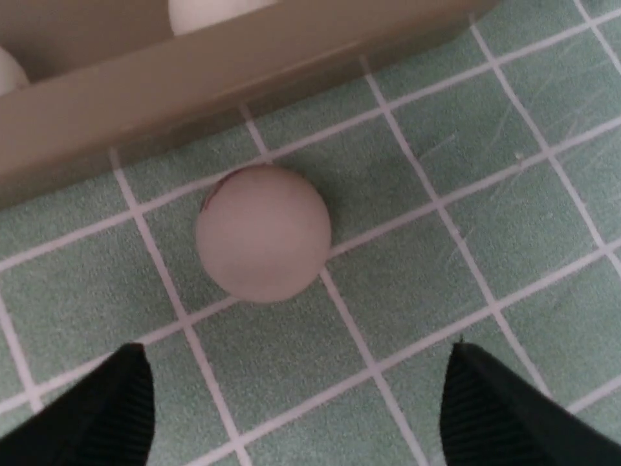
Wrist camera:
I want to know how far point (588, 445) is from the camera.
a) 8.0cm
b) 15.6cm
a
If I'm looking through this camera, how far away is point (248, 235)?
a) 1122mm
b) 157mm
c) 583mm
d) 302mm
b
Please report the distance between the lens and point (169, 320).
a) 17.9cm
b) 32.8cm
a
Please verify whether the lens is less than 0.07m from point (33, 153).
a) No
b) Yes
a
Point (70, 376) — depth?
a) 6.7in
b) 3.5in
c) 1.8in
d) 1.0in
a
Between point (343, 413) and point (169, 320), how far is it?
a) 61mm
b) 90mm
a
